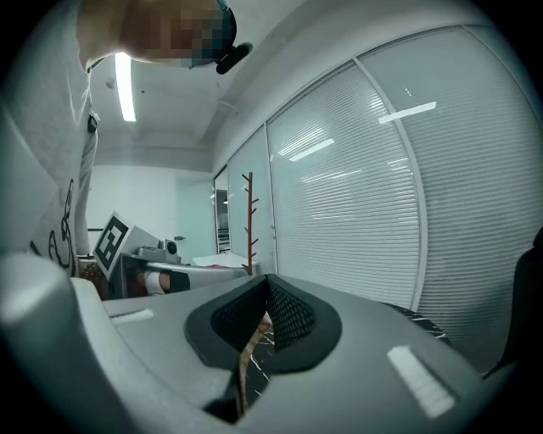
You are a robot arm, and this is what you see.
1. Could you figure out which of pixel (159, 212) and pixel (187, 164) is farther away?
Pixel (187, 164).
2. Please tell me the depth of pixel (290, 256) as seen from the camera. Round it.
Around 1.1 m.
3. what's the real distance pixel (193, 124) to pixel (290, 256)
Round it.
Around 3.7 m.
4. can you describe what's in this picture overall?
it's a wide fisheye view of a bright indoor room, with grey gripper parts filling the bottom of the frame. a person in a light top leans in at the upper left, and big glass panels with closed blinds run along the right. further back there's a reddish-brown coat rack and a black and white square marker.
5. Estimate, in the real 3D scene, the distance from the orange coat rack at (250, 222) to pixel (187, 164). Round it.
Around 2.9 m.
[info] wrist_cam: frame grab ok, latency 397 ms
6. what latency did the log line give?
397 ms
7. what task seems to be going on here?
can't really tell, nothing is clearly being handled
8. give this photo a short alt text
fisheye gripper view of an office-like room
